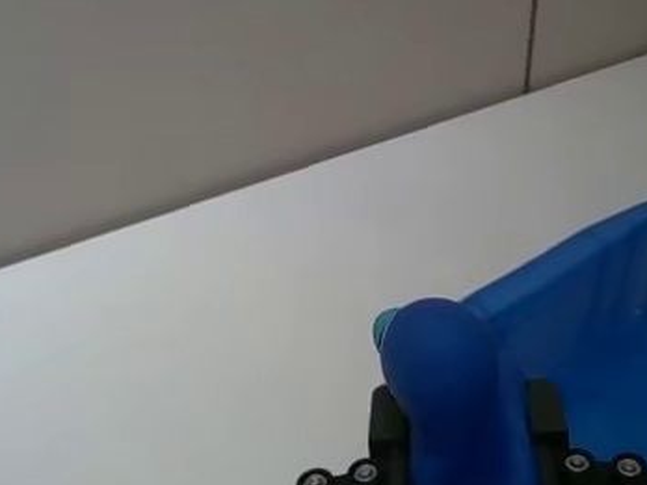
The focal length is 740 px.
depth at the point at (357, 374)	37.2 centimetres.
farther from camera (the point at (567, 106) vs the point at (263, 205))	The point at (567, 106).
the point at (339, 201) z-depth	48.1 centimetres.
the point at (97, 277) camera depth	43.7 centimetres.
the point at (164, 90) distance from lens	45.2 centimetres.
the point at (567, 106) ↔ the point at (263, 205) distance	26.1 centimetres.
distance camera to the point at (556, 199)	47.1 centimetres.
